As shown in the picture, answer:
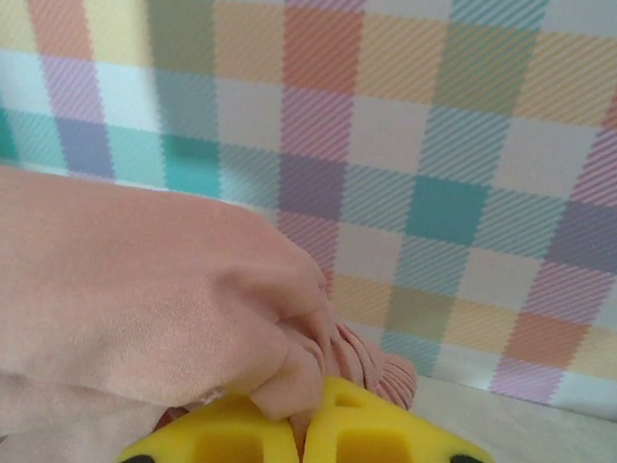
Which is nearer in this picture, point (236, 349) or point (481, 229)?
point (236, 349)

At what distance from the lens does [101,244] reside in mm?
71

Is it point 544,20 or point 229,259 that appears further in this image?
point 544,20

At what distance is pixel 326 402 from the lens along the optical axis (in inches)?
3.17

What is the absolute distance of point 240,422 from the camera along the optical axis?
0.238 feet

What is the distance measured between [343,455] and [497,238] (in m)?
0.573

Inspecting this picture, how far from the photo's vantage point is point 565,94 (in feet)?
1.604

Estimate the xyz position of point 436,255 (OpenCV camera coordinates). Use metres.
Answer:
(0.172, 0.032, 0.628)

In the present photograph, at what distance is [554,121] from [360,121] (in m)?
0.209

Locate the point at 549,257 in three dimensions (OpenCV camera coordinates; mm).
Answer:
(303, 33, 590)

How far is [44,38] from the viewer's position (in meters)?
0.599

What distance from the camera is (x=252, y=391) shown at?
0.228ft

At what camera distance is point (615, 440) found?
0.670 m

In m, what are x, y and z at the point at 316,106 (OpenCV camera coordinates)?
(0.009, -0.151, 0.560)

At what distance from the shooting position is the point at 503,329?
0.663m

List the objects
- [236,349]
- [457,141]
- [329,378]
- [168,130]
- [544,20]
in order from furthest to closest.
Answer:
[168,130] > [457,141] > [544,20] > [329,378] > [236,349]

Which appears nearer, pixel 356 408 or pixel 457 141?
pixel 356 408

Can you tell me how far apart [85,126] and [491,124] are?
1.795 ft

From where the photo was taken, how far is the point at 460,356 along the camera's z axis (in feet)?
2.320

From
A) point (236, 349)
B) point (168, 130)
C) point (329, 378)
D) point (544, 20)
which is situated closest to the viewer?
point (236, 349)

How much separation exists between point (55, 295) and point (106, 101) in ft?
2.099

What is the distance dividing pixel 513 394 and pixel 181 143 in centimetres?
62.2

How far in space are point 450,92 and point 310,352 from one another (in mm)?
495
